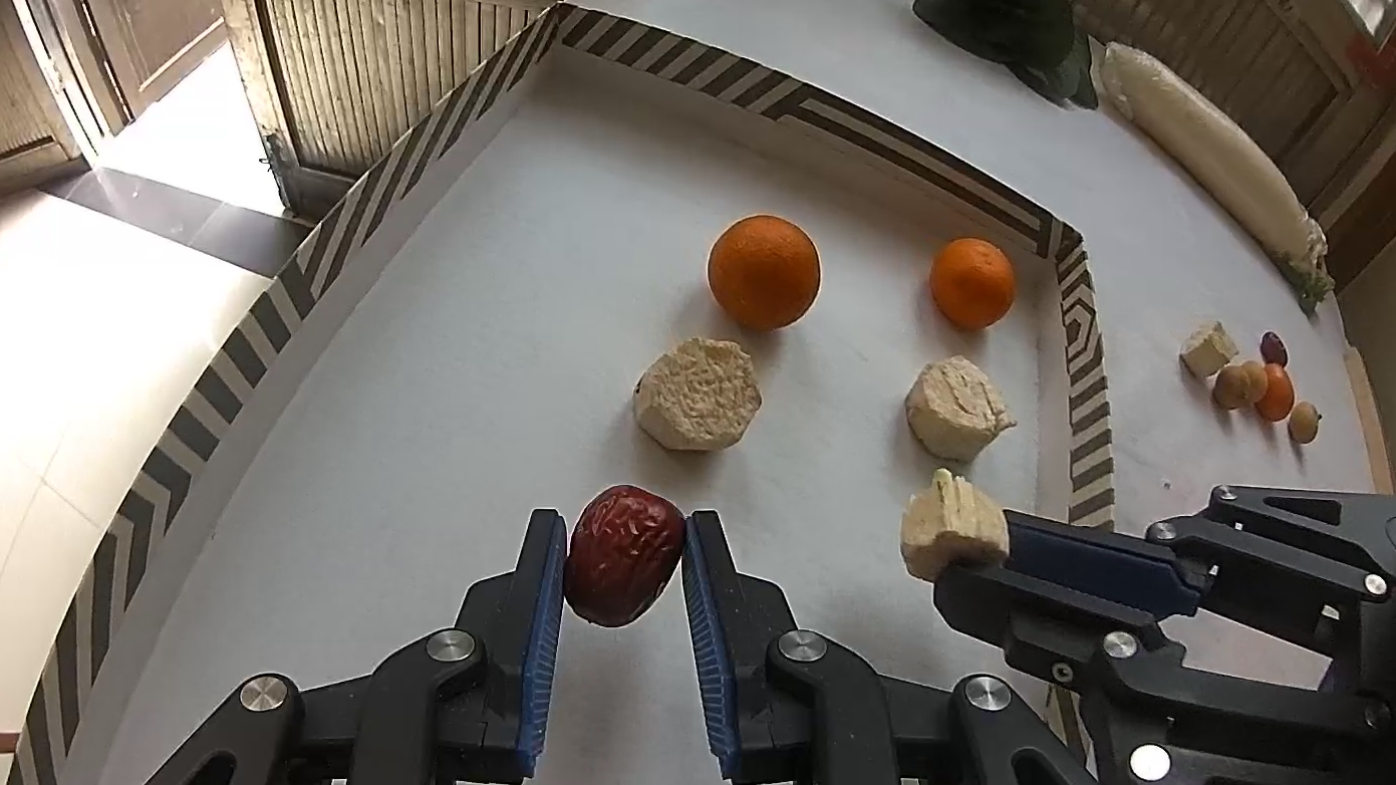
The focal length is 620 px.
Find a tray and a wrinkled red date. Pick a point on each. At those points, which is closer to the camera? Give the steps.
Tray: pixel (436, 369), depth ≈ 16.1 cm
Wrinkled red date: pixel (625, 546), depth ≈ 11.1 cm
Comparison: 11.1 < 16.1
Answer: wrinkled red date
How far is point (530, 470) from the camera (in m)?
0.15
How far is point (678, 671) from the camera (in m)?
0.13
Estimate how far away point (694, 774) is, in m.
0.12
